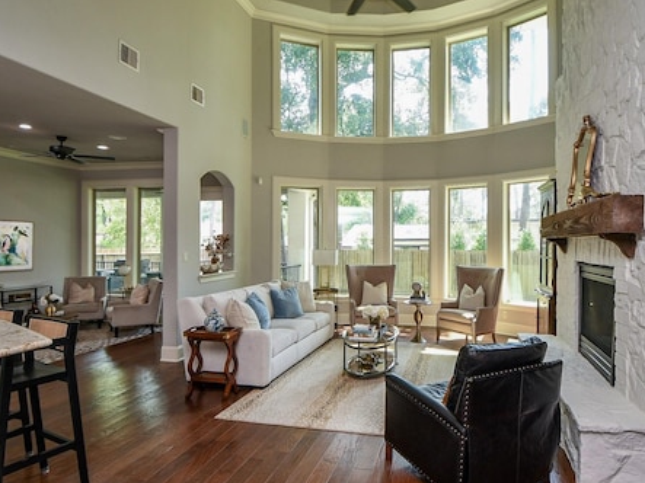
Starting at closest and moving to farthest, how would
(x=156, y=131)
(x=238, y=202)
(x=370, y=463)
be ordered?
(x=370, y=463) → (x=156, y=131) → (x=238, y=202)

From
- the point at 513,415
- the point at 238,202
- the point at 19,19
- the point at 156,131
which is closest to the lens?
the point at 513,415

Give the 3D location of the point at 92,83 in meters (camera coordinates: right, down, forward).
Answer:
(-2.16, -1.51, 4.44)

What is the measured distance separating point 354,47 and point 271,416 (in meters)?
6.56

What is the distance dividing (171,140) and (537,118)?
511 cm

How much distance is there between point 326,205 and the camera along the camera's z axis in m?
7.86

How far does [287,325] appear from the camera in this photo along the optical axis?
17.5 feet

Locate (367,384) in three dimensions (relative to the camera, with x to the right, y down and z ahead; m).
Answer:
(0.47, 1.44, 4.39)

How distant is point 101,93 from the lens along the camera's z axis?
14.9 ft

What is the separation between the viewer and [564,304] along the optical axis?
414cm

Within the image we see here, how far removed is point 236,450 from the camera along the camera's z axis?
3.16 meters

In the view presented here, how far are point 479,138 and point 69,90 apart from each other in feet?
18.3

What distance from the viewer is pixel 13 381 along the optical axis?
99.5 inches

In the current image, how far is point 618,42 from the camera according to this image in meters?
2.81

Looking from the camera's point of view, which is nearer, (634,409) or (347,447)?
(634,409)

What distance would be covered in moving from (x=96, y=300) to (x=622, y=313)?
25.0 ft

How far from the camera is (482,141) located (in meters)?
6.92

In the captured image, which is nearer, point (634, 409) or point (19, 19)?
point (634, 409)

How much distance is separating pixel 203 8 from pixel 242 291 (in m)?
3.96

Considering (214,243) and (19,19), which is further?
(214,243)

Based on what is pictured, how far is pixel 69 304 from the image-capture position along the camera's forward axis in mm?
7591

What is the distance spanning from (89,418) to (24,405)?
0.93 metres

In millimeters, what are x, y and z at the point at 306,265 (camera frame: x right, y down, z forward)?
(-263, 444, 8261)
